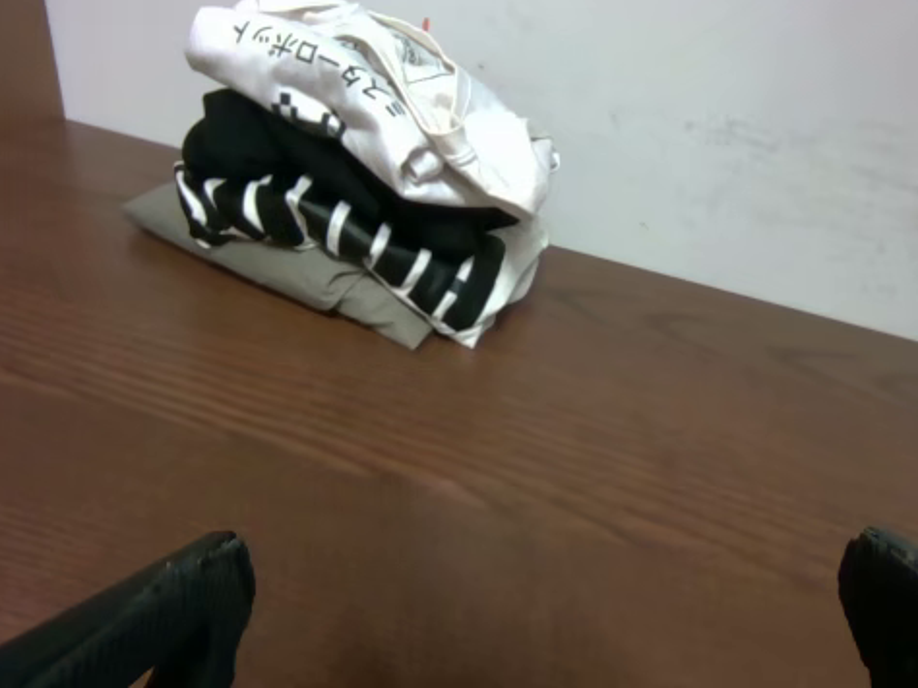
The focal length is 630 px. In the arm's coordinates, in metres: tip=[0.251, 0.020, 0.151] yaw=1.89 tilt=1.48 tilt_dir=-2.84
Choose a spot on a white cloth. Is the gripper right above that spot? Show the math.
White cloth: pixel (328, 61)
Spot straight below the gripper: below the picture
Offset right in the picture ≈ -0.127 m
Offset up in the picture ≈ 0.310 m
Picture right, in the arm's axes = (cos(yaw), sin(yaw)) = (cos(1.89), sin(1.89)) = (-0.314, 0.949)
Picture up, in the arm's axes = (-sin(yaw), cos(yaw)) = (-0.949, -0.314)
Move = offset right * picture right + offset up * picture up = -0.127 * (-0.314, 0.949) + 0.310 * (-0.949, -0.314) = (-0.254, -0.218) m
New position = tip + move = (0.251, 0.020) + (-0.254, -0.218) = (-0.003, -0.198) m
Distance to move = sqrt((-0.254)^2 + (-0.218)^2) = 0.335 m
Lined up (within 0.02 m)? 0.335 >= 0.02, so no
